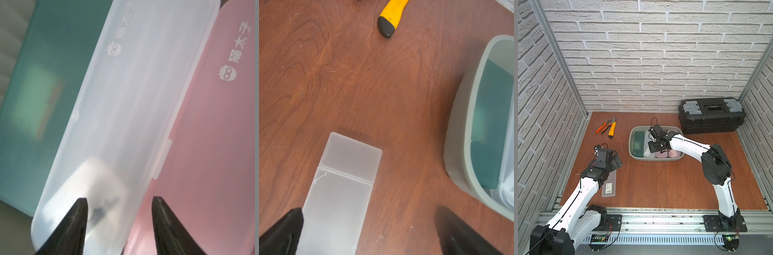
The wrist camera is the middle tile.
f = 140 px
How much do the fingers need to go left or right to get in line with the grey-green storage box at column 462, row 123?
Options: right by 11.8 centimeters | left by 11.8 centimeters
right by 11.8 centimeters
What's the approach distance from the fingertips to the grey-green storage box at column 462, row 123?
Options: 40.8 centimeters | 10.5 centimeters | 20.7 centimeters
10.5 centimeters
